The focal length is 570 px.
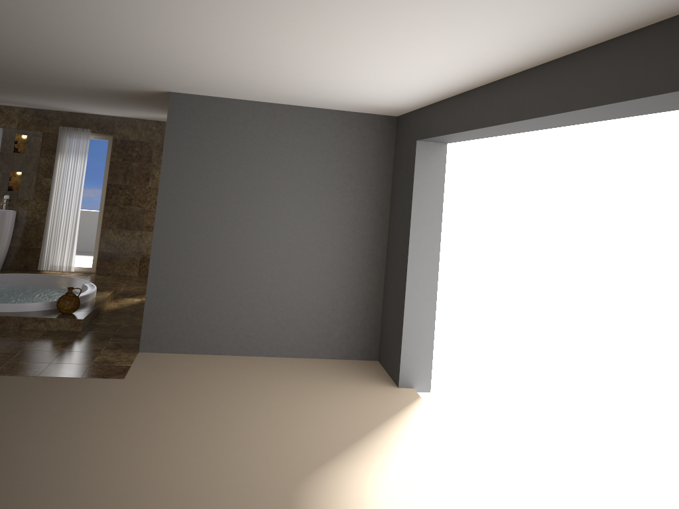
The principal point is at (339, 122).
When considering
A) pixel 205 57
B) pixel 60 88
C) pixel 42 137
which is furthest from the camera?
pixel 42 137

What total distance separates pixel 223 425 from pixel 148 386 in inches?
36.4

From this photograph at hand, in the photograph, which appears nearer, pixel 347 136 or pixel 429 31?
pixel 429 31

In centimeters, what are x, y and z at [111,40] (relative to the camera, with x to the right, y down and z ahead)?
(-141, -51, 355)

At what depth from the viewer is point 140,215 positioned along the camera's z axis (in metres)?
9.14

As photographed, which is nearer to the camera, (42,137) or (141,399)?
(141,399)

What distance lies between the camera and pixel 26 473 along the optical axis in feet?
10.4

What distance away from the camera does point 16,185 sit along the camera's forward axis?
8857 millimetres

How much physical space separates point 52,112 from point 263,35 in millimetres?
7251

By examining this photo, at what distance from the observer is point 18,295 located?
22.4 feet

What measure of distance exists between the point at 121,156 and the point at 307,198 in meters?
4.62

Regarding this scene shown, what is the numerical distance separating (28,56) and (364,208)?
3345mm

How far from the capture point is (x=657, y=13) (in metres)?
2.21

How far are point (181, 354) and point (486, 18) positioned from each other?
4.54 meters

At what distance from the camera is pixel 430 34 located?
2785 mm

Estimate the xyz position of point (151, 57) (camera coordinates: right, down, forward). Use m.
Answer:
(-1.31, -0.45, 4.00)

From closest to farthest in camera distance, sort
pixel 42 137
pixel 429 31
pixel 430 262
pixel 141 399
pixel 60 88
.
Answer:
1. pixel 429 31
2. pixel 141 399
3. pixel 430 262
4. pixel 60 88
5. pixel 42 137

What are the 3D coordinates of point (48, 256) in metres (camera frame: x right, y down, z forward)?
(-4.46, 2.06, 8.80)

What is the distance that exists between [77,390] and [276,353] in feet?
6.16

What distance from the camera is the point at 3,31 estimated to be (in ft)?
11.7

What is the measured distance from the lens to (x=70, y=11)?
2942mm

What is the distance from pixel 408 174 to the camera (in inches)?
215

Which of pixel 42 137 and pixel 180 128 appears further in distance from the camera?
pixel 42 137
